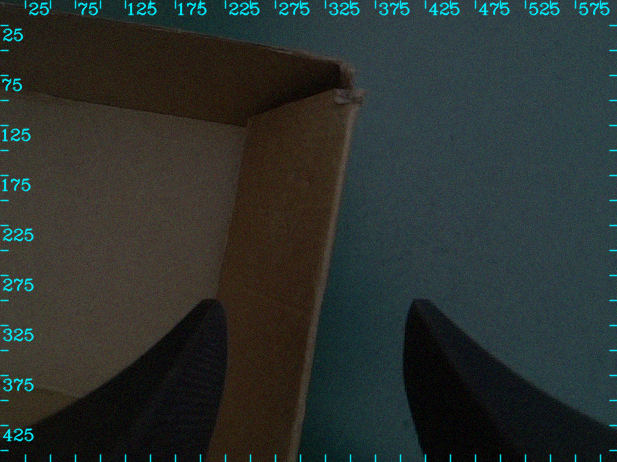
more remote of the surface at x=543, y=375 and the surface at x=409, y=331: the surface at x=543, y=375
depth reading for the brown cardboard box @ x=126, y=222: 27.8 cm
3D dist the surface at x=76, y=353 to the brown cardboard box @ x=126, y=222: 7.8 cm
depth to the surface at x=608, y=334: 27.7 cm
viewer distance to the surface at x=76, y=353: 26.9 cm
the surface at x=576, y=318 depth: 27.9 cm
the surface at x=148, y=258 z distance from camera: 27.6 cm
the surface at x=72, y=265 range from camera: 27.6 cm
